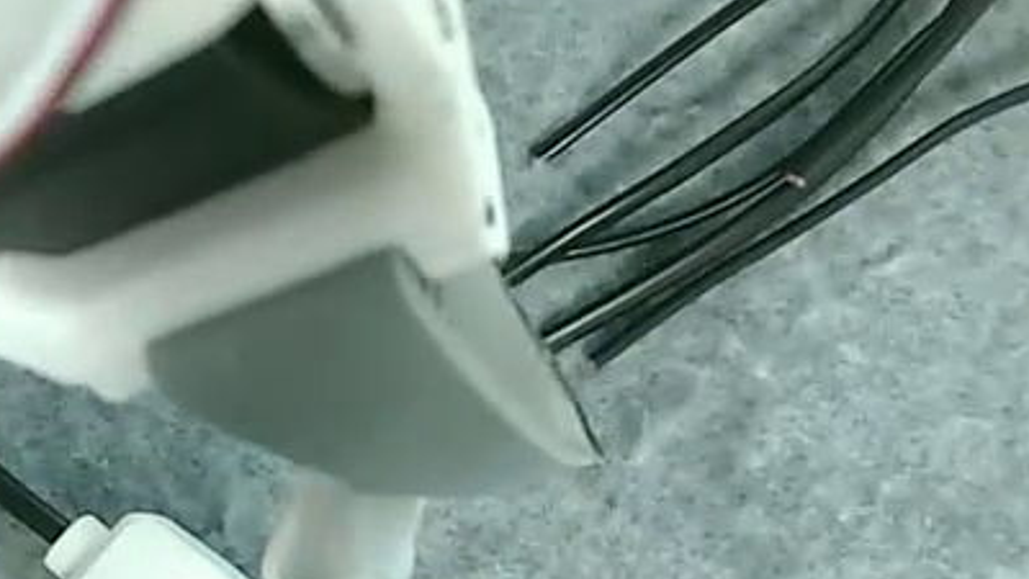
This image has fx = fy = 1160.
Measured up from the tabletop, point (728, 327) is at 0.0 inches.
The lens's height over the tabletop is 8.6 inches.
